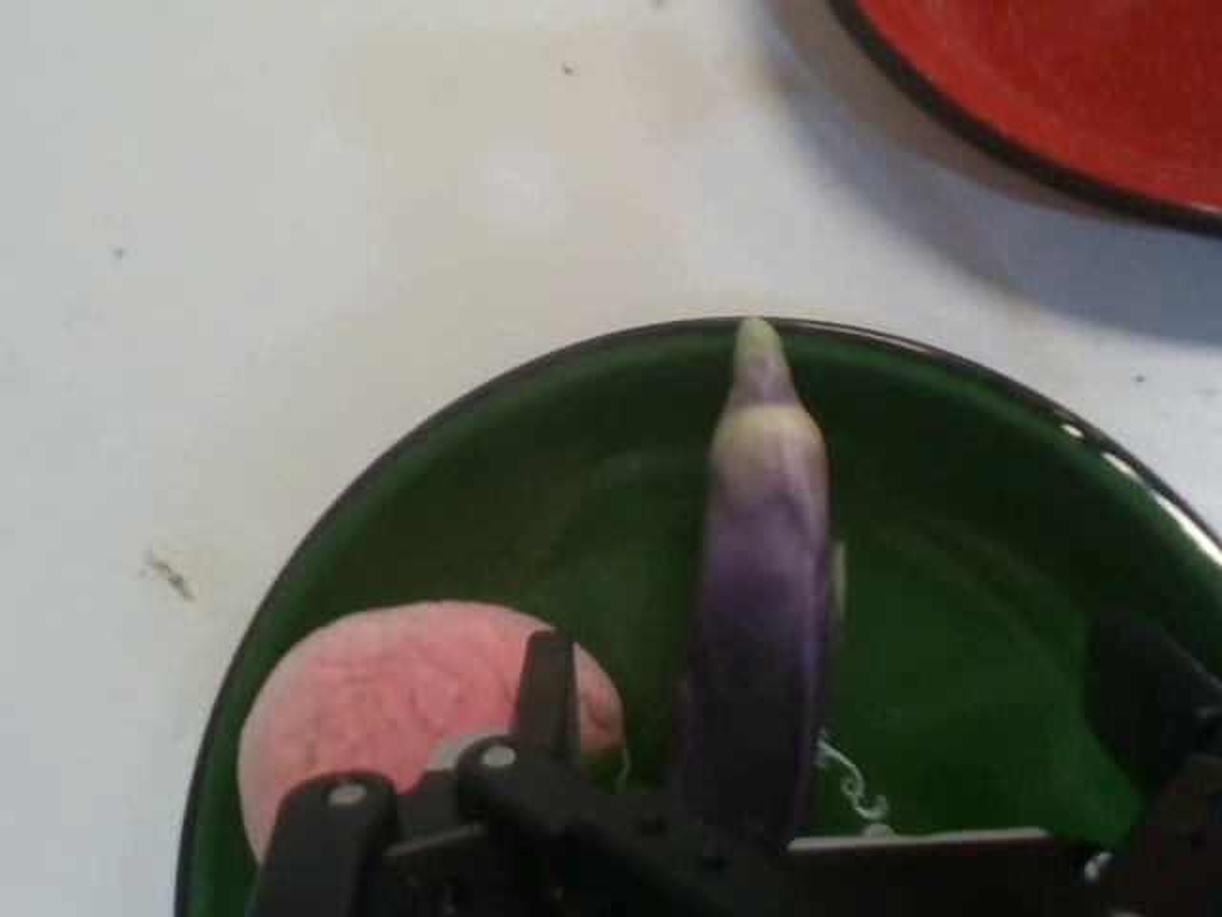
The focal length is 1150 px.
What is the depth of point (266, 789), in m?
0.207
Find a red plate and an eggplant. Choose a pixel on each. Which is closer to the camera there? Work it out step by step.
Red plate: pixel (1093, 94), depth: about 26.2 cm
Eggplant: pixel (753, 669), depth: about 20.9 cm
Depths: 20.9 < 26.2
Answer: eggplant
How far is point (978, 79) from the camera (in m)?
0.259
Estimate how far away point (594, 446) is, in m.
0.255
